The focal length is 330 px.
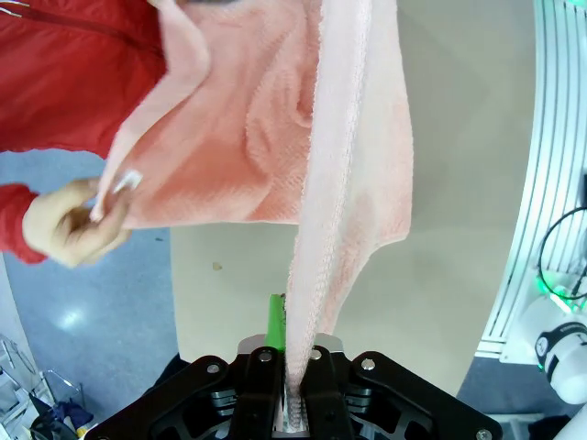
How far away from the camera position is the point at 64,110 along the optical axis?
0.36 meters

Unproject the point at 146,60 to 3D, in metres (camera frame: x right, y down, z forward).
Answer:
(-0.236, -0.268, 0.456)

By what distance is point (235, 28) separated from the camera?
0.43 metres

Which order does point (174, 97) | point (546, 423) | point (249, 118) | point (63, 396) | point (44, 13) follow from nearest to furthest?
point (44, 13), point (174, 97), point (249, 118), point (546, 423), point (63, 396)

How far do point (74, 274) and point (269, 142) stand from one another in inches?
87.58

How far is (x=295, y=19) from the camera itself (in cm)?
42.2

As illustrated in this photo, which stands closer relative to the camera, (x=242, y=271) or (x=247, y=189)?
(x=247, y=189)

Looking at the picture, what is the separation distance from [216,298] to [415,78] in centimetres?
51.8

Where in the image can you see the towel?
[339,183]

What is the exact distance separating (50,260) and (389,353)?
8.287ft

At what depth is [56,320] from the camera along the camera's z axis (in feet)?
7.40

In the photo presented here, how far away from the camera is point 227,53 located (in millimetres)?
432

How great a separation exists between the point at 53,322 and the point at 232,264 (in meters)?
2.71

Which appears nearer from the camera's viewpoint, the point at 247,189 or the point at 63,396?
the point at 247,189

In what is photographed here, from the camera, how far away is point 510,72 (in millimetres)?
389

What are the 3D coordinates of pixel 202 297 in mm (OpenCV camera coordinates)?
(-177, 141, 627)

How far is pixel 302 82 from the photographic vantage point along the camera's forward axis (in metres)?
0.44

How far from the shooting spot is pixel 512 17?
1.183 feet
